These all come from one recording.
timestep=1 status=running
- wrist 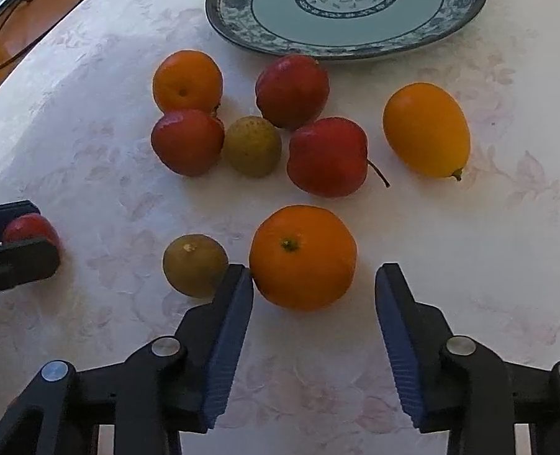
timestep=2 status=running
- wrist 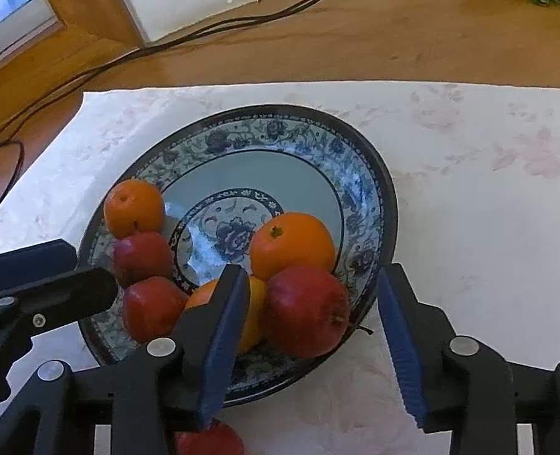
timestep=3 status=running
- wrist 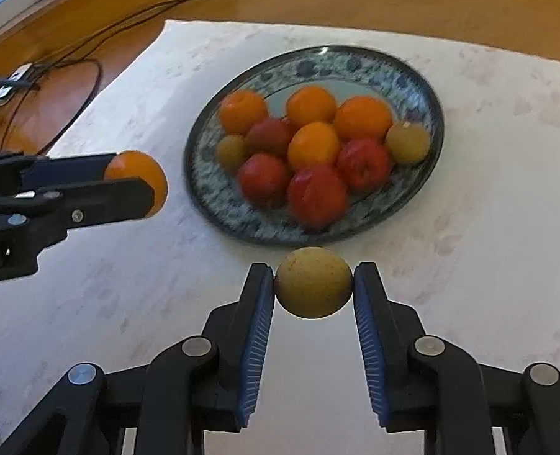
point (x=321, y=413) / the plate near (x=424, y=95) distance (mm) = 201
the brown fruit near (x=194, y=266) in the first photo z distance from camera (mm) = 132
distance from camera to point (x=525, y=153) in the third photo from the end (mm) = 138
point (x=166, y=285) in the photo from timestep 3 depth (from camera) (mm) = 234
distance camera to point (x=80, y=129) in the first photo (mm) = 209
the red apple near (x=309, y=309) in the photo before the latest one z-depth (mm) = 121
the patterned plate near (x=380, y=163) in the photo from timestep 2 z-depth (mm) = 174
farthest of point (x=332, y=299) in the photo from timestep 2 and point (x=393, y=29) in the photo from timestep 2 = point (x=393, y=29) in the photo from timestep 2
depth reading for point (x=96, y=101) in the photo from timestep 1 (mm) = 217
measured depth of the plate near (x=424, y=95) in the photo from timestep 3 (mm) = 228
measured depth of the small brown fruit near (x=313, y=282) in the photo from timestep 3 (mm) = 118
